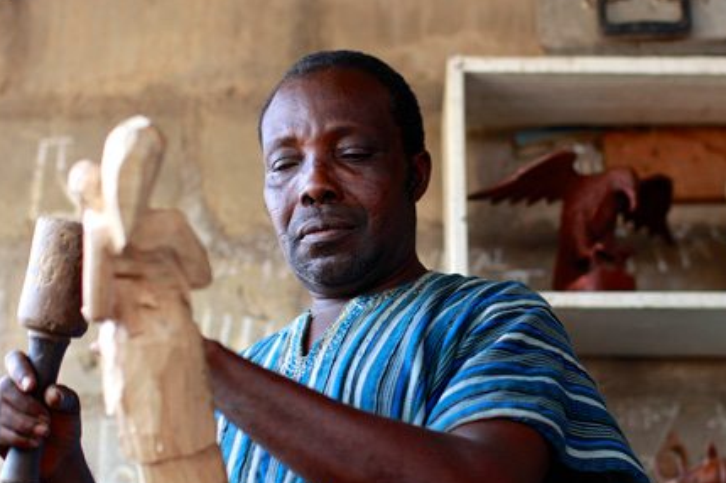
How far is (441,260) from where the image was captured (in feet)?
9.27

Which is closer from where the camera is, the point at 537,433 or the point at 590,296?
the point at 537,433

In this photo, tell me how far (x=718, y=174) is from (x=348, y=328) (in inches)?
59.1

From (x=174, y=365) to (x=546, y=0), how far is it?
6.64 feet

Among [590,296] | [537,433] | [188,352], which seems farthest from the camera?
[590,296]

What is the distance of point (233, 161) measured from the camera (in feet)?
9.67

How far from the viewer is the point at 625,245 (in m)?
2.86

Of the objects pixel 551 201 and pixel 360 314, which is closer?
pixel 360 314

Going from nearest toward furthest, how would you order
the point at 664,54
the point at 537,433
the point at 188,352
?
the point at 188,352, the point at 537,433, the point at 664,54

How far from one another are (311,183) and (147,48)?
1545 mm

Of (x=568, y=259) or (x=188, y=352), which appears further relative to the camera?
(x=568, y=259)

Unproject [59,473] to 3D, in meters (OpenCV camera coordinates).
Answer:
(-0.31, 0.24, 1.50)

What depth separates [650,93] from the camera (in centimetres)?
281

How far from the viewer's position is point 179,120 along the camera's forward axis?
298cm

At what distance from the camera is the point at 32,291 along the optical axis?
1456 millimetres

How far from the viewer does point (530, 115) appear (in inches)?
114

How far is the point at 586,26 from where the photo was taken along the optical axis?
296 cm

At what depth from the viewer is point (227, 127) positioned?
2976 mm

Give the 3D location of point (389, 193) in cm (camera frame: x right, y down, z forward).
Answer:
(3, -5, 165)

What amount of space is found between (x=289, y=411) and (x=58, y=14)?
6.65 ft

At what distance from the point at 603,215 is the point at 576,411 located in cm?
119

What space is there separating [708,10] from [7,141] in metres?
1.44

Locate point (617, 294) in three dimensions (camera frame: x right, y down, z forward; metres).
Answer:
(0.43, 0.09, 2.50)
